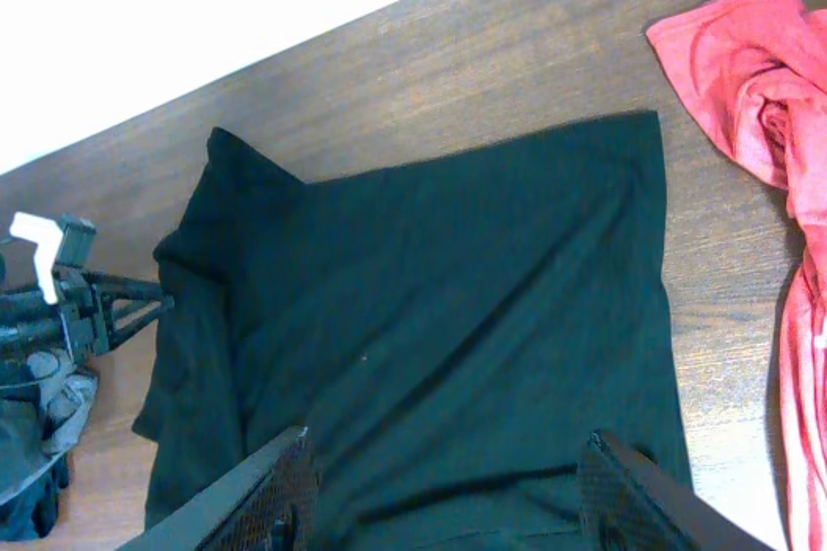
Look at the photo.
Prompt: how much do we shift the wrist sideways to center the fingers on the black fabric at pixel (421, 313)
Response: Left by 2.6 cm.

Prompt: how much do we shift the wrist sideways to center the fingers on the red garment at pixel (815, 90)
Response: Right by 27.0 cm.

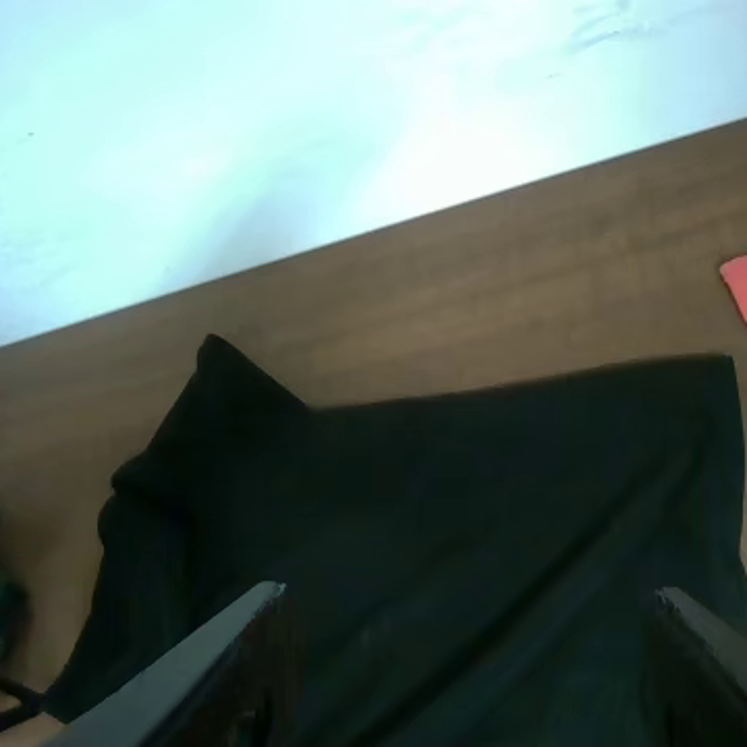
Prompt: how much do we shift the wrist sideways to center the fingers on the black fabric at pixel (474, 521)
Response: Right by 0.5 cm.

